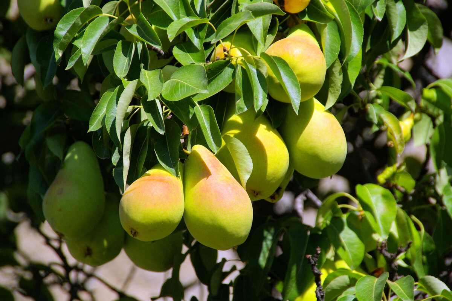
The camera is separated from the ripe pear at pixel column 214, row 202 by 21.8 inches.
The camera is separated from the green leaf at pixel column 262, row 252 by 29.2 inches.
The camera is separated from point column 305, row 66 by 23.8 inches.
The camera is separated from point column 154, row 19 by 25.0 inches.
